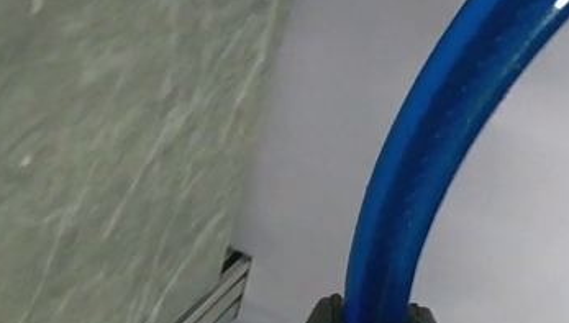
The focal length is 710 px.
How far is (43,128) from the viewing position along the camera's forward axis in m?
0.321

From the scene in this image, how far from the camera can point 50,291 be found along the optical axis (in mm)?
376

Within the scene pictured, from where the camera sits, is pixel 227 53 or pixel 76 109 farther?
pixel 227 53

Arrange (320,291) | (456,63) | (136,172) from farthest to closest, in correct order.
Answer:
(320,291)
(136,172)
(456,63)

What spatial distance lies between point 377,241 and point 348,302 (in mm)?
14

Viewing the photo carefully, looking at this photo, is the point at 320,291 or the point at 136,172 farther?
the point at 320,291

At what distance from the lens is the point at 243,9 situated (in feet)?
1.495

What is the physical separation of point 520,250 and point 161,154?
12.30 inches

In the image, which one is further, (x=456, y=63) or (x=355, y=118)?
(x=355, y=118)

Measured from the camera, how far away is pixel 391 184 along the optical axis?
10.7 cm

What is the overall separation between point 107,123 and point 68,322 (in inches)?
4.73

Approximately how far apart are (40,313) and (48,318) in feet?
0.040

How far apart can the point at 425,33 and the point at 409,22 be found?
0.050ft

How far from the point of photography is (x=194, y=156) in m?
0.479

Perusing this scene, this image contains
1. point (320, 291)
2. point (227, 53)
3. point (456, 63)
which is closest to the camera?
point (456, 63)

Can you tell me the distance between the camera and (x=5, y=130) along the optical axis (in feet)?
0.980

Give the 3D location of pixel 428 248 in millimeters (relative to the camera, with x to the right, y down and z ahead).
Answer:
(126, 76, 606)

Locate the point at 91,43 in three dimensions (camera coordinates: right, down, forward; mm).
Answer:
(-80, -49, 328)

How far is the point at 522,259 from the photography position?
22.62 inches

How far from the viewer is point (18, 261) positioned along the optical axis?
342 millimetres

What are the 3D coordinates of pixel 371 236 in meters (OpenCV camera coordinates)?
(0.014, 0.012, 0.113)

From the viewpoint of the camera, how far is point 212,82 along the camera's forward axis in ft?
1.502

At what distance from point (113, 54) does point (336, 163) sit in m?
0.298
